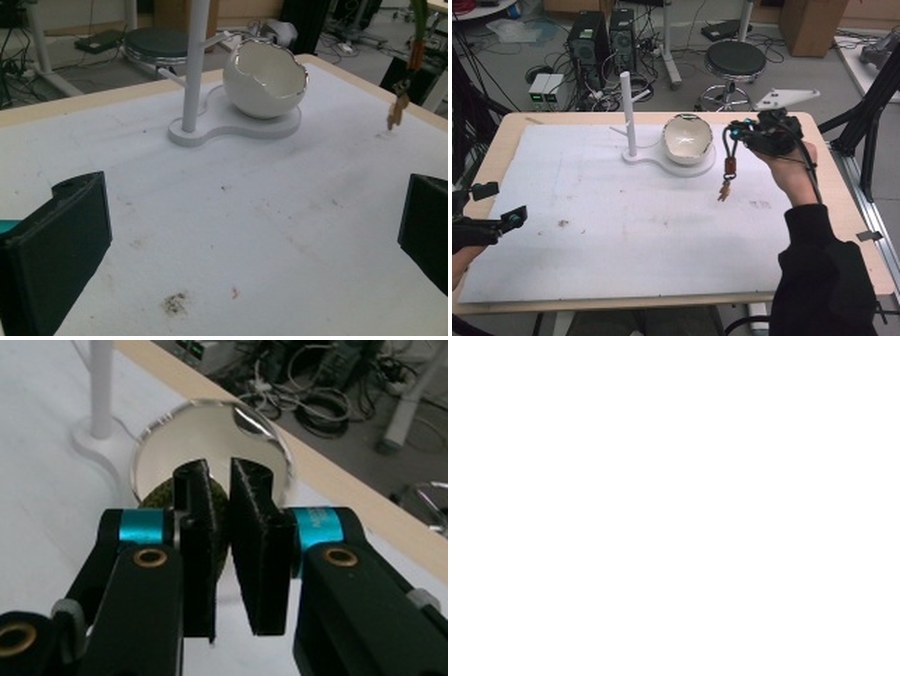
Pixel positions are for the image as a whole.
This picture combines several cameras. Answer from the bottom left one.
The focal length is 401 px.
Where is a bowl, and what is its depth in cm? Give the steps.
Location: (193, 419)
Edge pixels: (135, 448), (289, 454)
Span in pixels = √((289 − 135)² + (454 − 448)²) = 154 px
Physical span ≈ 11.9 cm
Distance = focal length × physical span ÷ span in pixels = 401 × 11.9 ÷ 154 = 31.0 cm
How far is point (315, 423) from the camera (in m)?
1.546
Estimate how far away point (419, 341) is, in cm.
213.4
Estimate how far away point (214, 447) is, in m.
0.347
